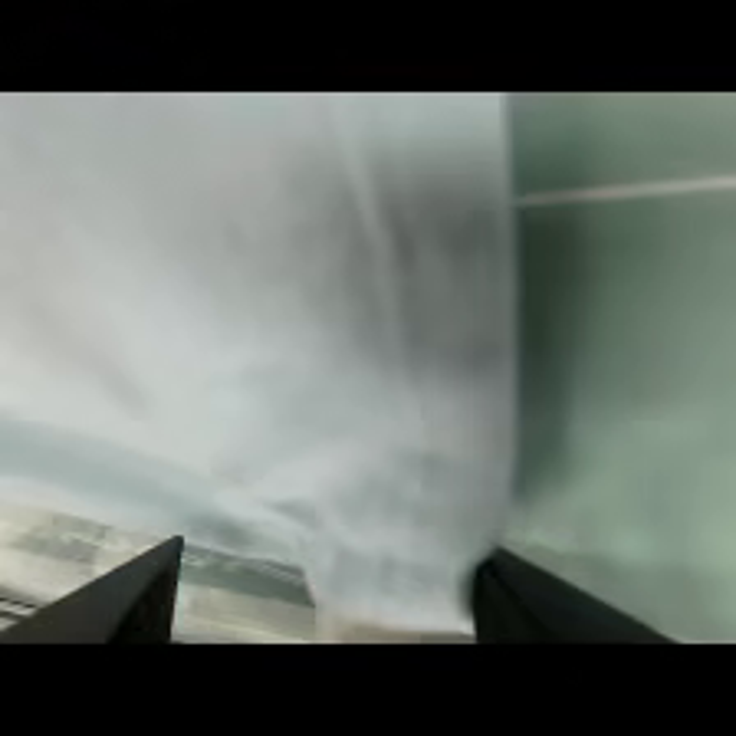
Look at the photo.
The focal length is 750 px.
is the surface at x=685, y=238 further away than 0.05 meters from cam
Yes or no?
=> Yes
Compute the depth of the surface at x=612, y=405 in camera coordinates. A rough figure will do.
=> It's about 0.14 meters away.
Distance of the surface at x=717, y=333 from the lens? A rough figure will do.
=> Roughly 0.12 meters from the viewpoint.
If I drew a straight line from the surface at x=717, y=333 to the surface at x=685, y=238, how long would it be? A rough figure will do.
=> They're about 0.02 meters apart.
In three-dimensional space, how far apart are the surface at x=645, y=468 and the surface at x=547, y=297? A rough figure will do.
=> Approximately 0.05 meters.
In terms of depth, which comes first from the camera: the surface at x=501, y=612 or the surface at x=547, y=297?
=> the surface at x=547, y=297
How far back from the lens is the surface at x=645, y=468? A rough figure will do.
=> The camera is 0.16 meters from the surface at x=645, y=468.
